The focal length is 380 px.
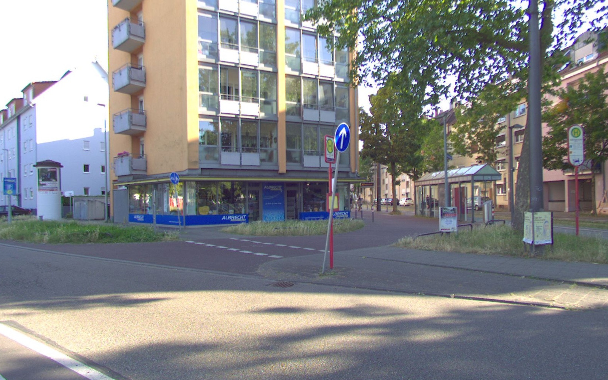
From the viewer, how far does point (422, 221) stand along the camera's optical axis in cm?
2384

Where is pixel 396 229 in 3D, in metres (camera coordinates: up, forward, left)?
(-1.92, 19.25, -4.63)

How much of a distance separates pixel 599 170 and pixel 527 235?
27187mm

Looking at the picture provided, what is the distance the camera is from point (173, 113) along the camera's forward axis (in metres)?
21.6

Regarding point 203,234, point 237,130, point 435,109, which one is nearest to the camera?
point 435,109

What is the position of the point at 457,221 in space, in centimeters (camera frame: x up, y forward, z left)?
(-112, 1402, -557)

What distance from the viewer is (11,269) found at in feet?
29.9

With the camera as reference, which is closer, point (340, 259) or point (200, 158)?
point (340, 259)

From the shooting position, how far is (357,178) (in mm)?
24406

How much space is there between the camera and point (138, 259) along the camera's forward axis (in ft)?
35.1

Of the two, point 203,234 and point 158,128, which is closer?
point 203,234

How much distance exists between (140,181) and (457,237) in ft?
57.0

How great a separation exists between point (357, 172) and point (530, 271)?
1654cm

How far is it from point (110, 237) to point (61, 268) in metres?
5.90

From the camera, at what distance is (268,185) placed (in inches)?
910

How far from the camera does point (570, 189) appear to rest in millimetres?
35083

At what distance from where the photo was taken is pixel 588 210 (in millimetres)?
34836

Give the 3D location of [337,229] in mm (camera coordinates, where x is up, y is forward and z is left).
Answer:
(-1873, 18717, -1658)

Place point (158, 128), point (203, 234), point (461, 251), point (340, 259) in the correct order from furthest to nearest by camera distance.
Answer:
point (158, 128) → point (203, 234) → point (461, 251) → point (340, 259)

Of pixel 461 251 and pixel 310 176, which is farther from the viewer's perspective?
pixel 310 176

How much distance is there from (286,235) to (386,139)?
18180mm

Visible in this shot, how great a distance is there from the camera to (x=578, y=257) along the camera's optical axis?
9972mm

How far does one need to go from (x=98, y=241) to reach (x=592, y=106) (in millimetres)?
32152
